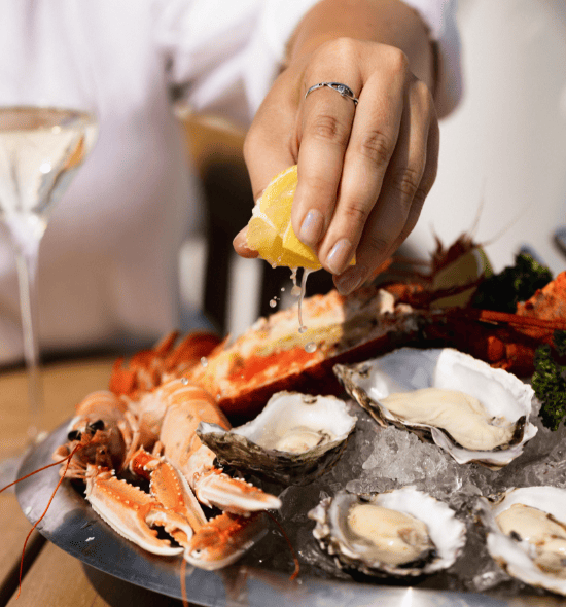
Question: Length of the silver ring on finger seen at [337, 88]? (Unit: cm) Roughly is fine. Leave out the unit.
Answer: 2

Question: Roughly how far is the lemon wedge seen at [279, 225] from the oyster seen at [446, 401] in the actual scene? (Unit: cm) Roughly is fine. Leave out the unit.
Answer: 12

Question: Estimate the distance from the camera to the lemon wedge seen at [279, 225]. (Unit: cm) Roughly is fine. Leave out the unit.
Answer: 34

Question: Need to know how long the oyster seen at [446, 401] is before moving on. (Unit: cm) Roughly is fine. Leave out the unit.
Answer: 10

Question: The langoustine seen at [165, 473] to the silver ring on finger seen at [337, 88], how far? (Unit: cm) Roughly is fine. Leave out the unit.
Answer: 18

